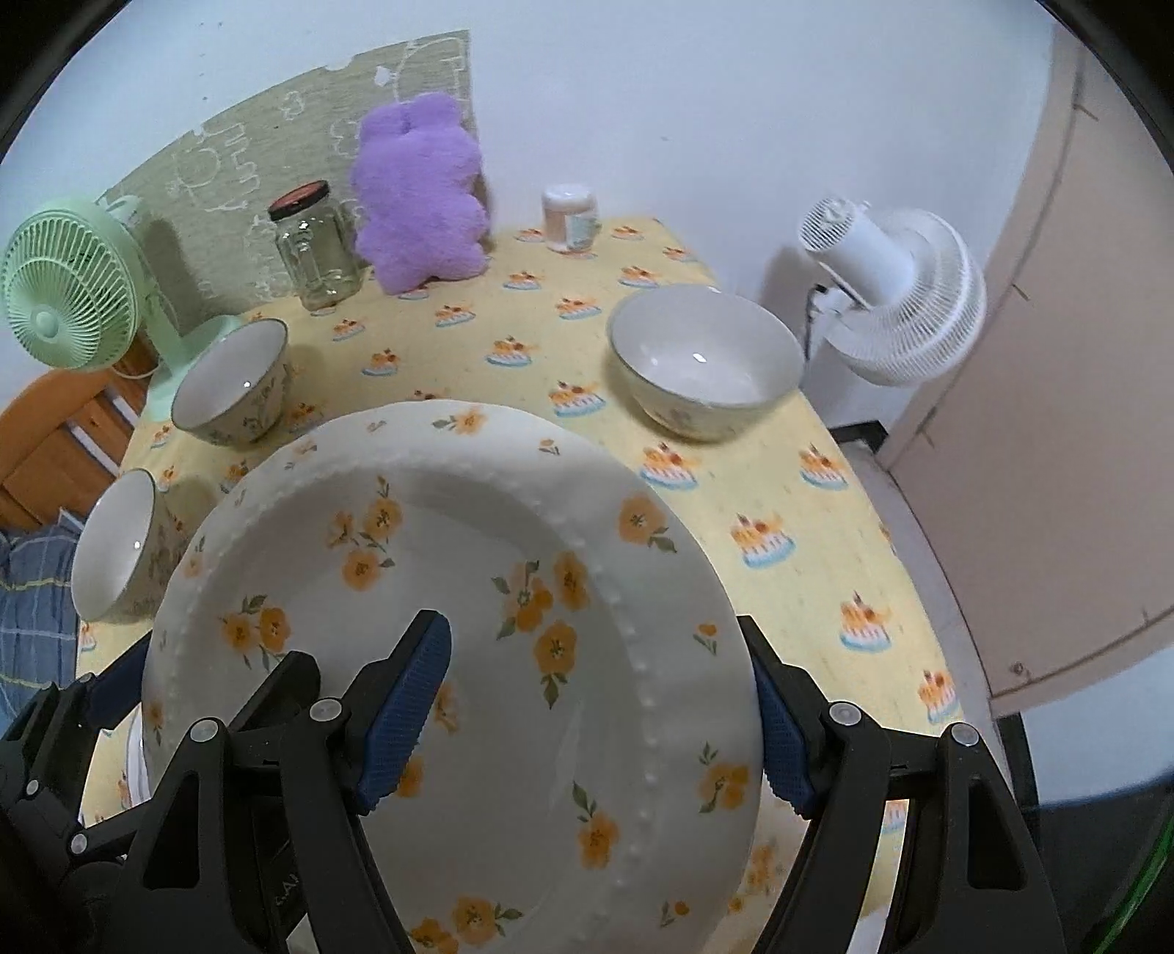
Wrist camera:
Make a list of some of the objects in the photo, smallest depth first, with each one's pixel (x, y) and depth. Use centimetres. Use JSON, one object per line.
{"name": "white bowl", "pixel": [704, 362], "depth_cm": 31.7}
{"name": "white bowl", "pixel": [237, 390], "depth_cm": 32.0}
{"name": "purple plush toy", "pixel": [415, 168], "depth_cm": 33.2}
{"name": "glass jar", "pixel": [314, 244], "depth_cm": 35.6}
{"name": "small white jar", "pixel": [571, 223], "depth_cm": 42.8}
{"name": "white fan", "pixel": [908, 304], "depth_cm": 45.0}

